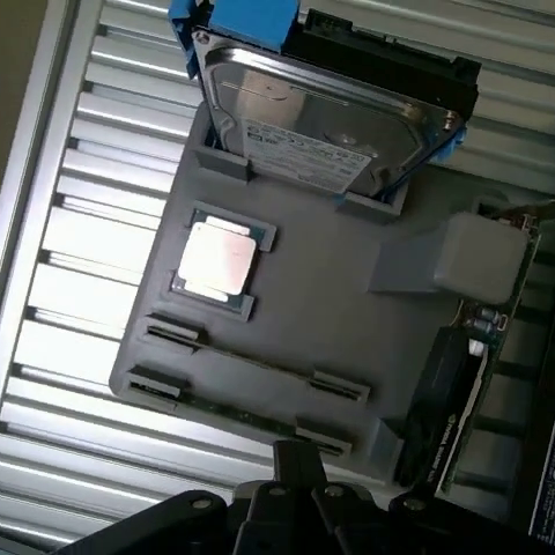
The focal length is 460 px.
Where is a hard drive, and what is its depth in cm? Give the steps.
Position in the image: (335, 109)
Opposite edges: (189, 59), (454, 146)
Size in the image = √((454 - 189)² + (146 - 59)²) = 279 px
Physical size ≈ 10.8 cm
Distance = focal length · physical size / size in the image = 460 · 10.8 / 279 = 17.8 cm
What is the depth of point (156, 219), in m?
0.310
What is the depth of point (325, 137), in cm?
19.6
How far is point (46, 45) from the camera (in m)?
0.310
